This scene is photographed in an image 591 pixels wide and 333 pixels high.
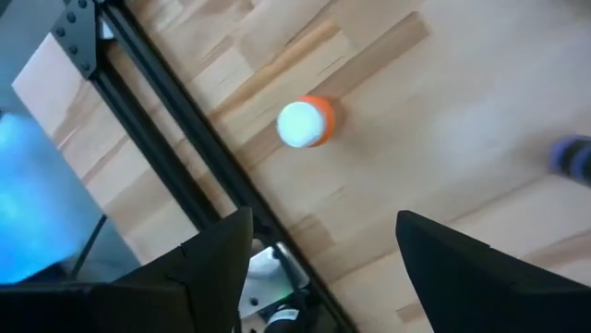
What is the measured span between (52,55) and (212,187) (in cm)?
22.6

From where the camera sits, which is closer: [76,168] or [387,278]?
[387,278]

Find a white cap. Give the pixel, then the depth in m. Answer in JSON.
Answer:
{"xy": [305, 122], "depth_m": 0.171}

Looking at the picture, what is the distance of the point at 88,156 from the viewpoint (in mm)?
337

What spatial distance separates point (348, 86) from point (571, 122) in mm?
167

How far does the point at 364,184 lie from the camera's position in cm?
26.9

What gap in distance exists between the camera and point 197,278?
0.063 metres

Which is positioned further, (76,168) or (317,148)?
(76,168)

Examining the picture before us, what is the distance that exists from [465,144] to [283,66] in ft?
0.545

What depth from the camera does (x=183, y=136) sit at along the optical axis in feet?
1.006

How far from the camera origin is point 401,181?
260mm

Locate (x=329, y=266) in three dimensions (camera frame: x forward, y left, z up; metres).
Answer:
(0.296, -0.031, -0.096)

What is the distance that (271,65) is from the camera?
266mm

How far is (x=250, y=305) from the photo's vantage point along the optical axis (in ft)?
0.983

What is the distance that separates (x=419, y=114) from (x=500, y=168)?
78 millimetres

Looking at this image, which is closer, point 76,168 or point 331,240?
point 331,240

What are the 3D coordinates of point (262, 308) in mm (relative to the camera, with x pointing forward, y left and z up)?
(298, 35, -139)

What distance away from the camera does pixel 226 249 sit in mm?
79
